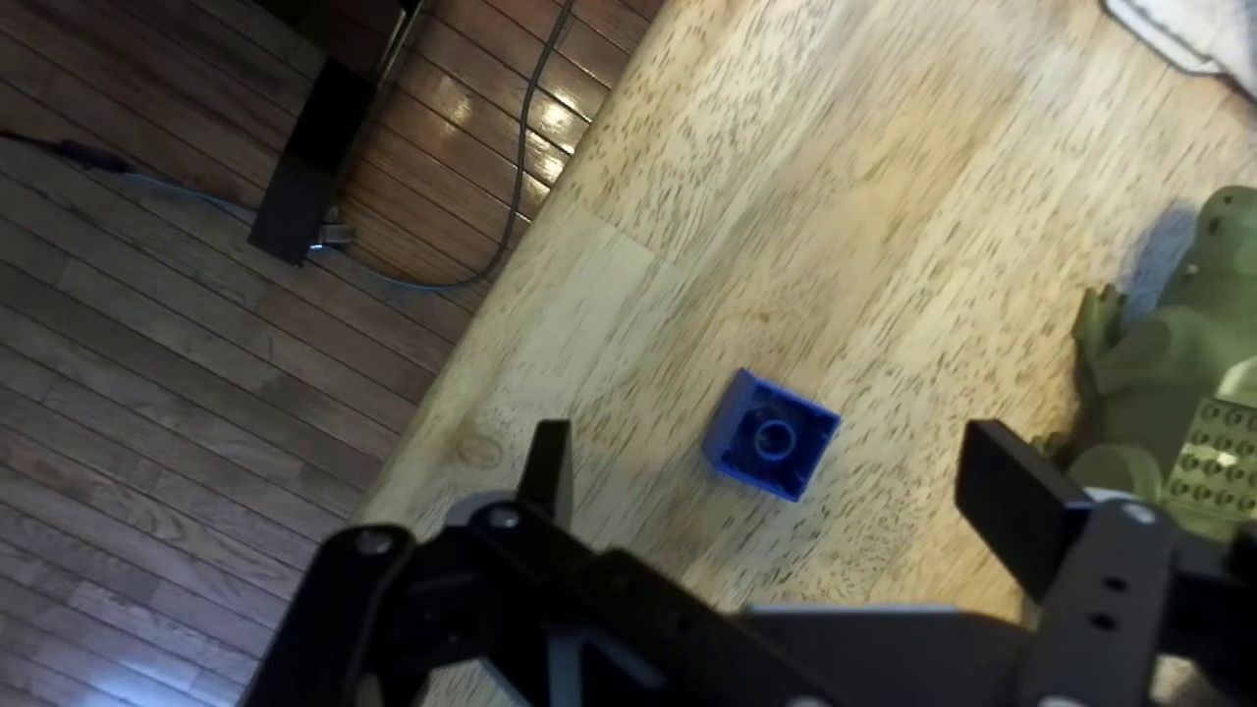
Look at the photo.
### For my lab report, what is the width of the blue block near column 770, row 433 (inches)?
1.4 in or so.

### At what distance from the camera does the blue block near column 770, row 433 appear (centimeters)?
Depth: 23.5 cm.

